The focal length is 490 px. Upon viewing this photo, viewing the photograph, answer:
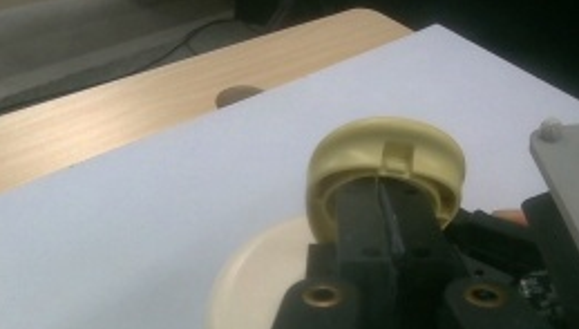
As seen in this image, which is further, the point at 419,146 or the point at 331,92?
the point at 331,92

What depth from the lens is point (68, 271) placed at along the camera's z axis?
10.25 inches

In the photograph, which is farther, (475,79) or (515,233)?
(475,79)

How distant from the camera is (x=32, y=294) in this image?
0.818ft

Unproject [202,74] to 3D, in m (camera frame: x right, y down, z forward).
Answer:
(-0.077, -0.080, 0.449)

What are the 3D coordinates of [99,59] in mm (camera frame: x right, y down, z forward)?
(-594, -328, 1595)

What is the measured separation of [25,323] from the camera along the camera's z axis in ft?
0.781

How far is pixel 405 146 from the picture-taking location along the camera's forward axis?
0.351ft

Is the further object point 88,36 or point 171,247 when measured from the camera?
point 88,36

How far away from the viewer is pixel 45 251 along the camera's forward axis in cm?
26.9

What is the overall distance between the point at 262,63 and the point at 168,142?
16.4 centimetres

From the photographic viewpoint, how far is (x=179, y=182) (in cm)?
31.6

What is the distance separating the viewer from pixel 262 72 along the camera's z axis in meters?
0.463

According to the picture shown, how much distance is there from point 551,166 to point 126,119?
340mm

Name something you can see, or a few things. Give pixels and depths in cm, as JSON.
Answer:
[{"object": "pale yellow round plastic lid", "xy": [387, 166], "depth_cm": 10.7}]

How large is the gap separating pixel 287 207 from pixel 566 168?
0.693ft

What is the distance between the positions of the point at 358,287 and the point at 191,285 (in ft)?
0.656

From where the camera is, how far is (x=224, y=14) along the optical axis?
189.5 centimetres
